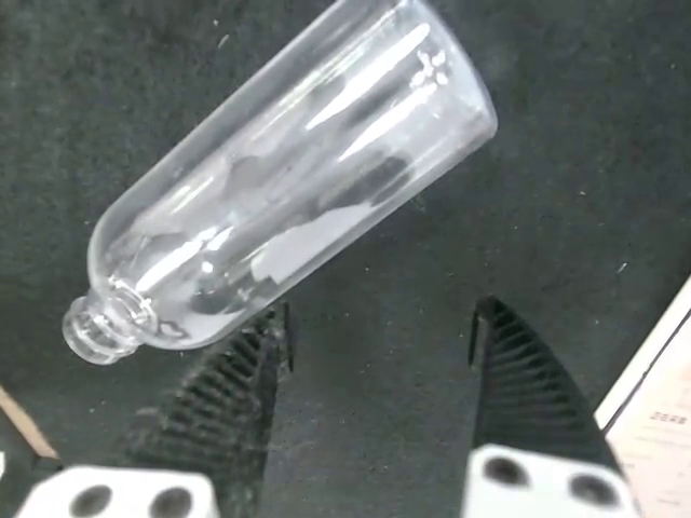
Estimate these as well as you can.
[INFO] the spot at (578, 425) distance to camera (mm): 86
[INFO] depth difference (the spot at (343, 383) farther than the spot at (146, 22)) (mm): 51
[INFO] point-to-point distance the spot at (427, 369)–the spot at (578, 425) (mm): 80
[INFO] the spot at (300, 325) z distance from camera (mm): 154
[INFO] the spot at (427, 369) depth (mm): 164
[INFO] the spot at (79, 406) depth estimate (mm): 163
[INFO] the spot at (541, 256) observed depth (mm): 146
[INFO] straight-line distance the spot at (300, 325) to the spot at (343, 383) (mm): 27
